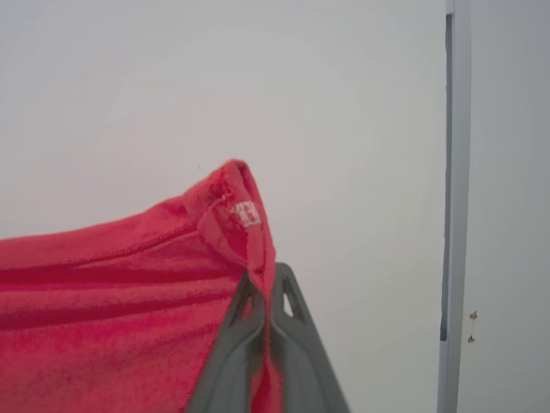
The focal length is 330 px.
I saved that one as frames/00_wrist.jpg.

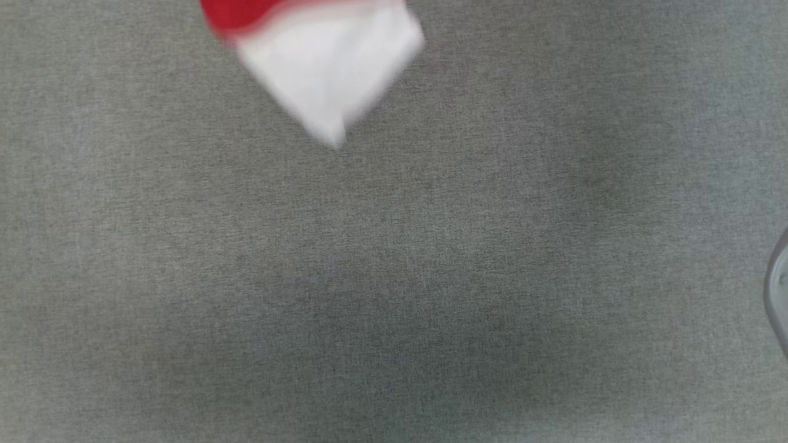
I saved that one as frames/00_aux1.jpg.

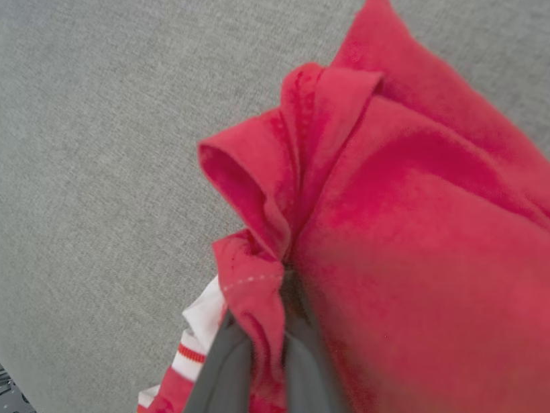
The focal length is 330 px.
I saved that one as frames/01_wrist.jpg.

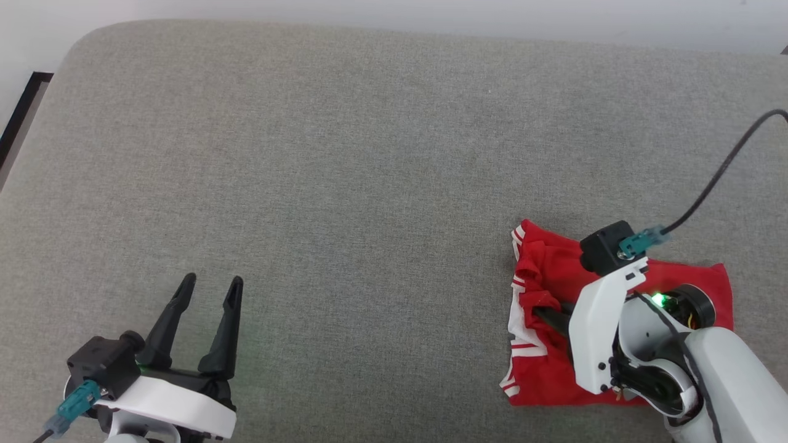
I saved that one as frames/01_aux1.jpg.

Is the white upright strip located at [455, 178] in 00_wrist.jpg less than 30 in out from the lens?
yes

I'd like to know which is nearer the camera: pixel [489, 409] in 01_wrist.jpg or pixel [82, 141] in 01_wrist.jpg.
pixel [489, 409] in 01_wrist.jpg

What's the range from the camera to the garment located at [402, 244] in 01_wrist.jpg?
~3.9 in

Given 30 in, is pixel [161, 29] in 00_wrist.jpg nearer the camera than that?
yes

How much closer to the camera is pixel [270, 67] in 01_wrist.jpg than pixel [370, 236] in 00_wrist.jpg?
10.5 in

